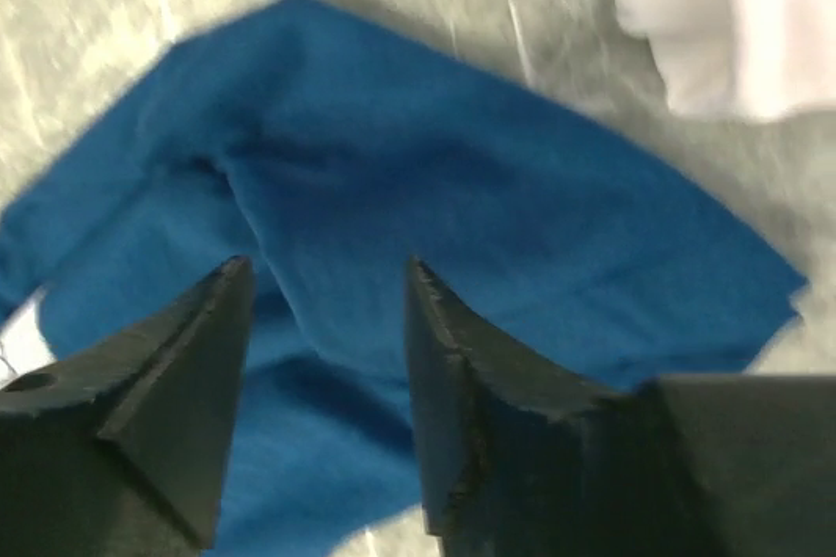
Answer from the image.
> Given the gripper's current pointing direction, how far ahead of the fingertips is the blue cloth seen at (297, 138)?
Still 6.5 cm.
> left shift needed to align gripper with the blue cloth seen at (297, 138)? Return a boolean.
true
